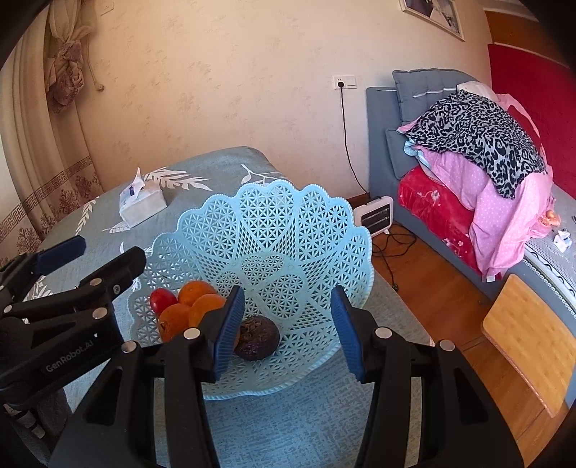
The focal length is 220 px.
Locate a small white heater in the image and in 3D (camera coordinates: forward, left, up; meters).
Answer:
(376, 216), at (1.221, -0.532, 0.118)

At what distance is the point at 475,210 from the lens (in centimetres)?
74.0

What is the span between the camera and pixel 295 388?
5.16 inches

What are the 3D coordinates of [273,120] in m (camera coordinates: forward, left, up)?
(1.116, 0.070, 0.649)

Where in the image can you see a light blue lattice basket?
(273,223)

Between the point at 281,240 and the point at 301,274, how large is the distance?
0.049 m

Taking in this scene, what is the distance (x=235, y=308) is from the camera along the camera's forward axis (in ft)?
0.332

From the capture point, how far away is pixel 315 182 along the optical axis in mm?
1423

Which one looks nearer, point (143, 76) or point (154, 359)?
point (154, 359)

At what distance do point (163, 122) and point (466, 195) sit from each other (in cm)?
156.7

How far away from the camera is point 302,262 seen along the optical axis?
0.219m

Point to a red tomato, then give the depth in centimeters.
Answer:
(161, 300), 16.4 centimeters

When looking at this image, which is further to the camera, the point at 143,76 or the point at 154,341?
the point at 143,76

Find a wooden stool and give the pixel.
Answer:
[532, 342]

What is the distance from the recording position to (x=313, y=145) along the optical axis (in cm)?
127.8

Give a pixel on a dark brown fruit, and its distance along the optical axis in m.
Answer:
(260, 336), 0.145 m

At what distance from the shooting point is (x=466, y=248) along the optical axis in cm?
83.7

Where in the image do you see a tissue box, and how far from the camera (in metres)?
[142,201], 0.351 metres

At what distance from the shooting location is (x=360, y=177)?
1522 mm

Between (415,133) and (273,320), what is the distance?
4.420ft

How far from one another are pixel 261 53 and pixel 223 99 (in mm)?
341

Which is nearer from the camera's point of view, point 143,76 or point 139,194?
point 139,194

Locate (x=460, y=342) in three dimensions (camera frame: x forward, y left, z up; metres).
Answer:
(0.694, -0.806, -0.492)
